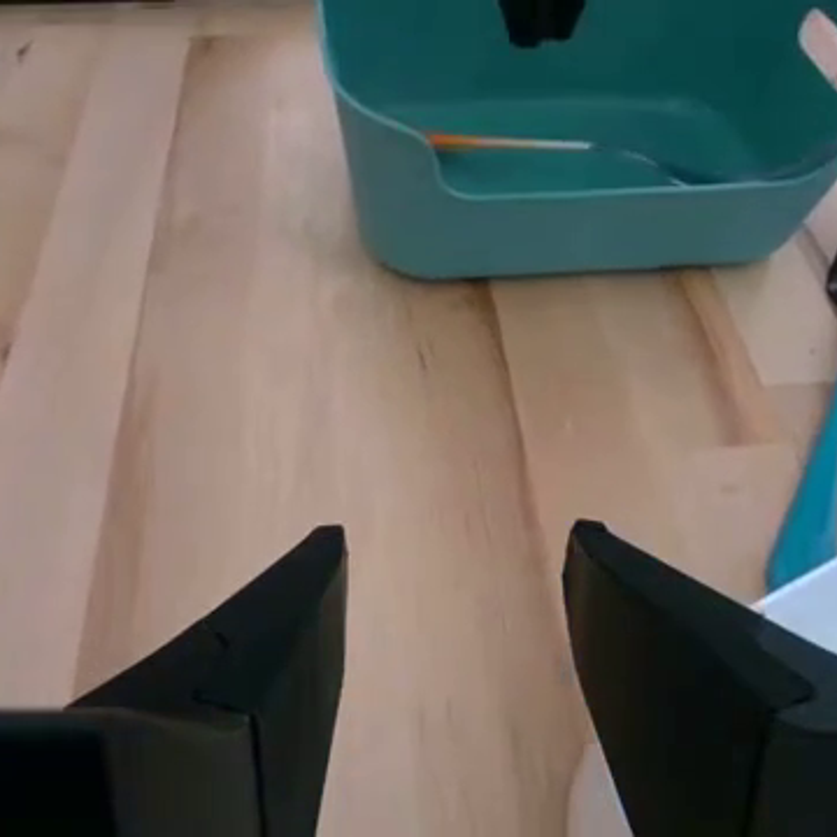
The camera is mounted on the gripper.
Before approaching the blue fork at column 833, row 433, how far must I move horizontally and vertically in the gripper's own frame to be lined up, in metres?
Right 0.141 metres, down 0.038 metres.

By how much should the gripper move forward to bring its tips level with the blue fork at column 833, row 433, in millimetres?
About 145 millimetres.

